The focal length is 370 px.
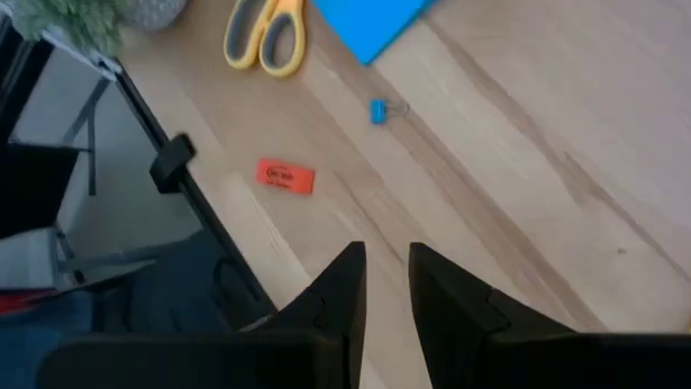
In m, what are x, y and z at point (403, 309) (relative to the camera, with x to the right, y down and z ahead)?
(0.040, 0.079, 0.249)

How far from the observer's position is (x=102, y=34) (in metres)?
0.274

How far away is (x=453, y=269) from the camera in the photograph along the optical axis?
0.084 meters

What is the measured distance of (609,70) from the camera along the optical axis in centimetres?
19.2

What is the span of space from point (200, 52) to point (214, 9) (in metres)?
0.038

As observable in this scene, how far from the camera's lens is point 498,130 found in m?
0.218

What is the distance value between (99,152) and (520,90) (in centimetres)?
202.5

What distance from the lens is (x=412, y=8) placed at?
8.99 inches

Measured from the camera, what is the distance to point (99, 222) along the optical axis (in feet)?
5.855

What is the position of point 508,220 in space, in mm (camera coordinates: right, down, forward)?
(99, 16, 218)

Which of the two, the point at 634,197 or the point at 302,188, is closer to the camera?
the point at 634,197

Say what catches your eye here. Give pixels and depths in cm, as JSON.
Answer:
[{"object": "small blue clip", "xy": [380, 109], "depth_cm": 24.5}]

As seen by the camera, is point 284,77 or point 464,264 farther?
point 284,77

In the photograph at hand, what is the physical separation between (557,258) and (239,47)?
275 mm

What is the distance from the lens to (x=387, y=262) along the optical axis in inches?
9.97

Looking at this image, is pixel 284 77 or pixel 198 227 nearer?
pixel 284 77

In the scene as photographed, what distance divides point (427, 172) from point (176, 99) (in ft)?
0.802

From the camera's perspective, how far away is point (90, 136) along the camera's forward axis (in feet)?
5.869
